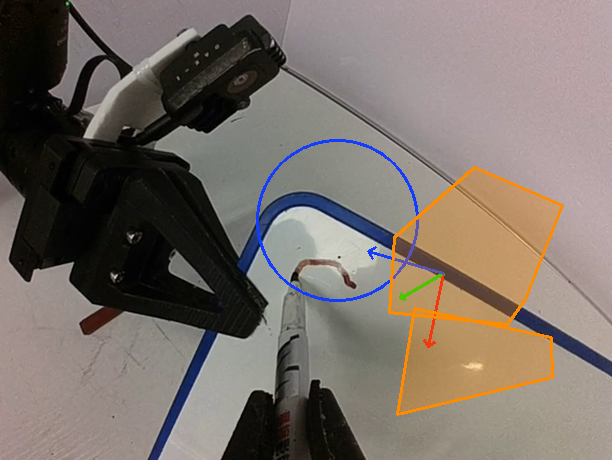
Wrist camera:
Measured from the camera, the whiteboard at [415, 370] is 13.6 centimeters away.
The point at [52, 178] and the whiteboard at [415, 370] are 15.7 centimeters apart.
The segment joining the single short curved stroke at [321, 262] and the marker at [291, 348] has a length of 4.2 centimeters.
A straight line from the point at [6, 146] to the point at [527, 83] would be 55.4 centimeters long.
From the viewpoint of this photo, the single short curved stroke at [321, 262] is 14.2 centimeters away.
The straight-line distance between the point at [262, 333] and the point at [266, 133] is 40.1 centimeters.
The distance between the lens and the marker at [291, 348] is 10.8 centimeters.
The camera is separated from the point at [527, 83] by 41.6 centimeters.
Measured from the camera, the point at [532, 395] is 12.4 centimeters away.
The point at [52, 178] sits 11.4 centimeters from the camera.
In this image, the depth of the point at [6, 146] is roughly 14.4 centimeters.
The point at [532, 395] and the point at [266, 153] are 41.9 centimeters apart.
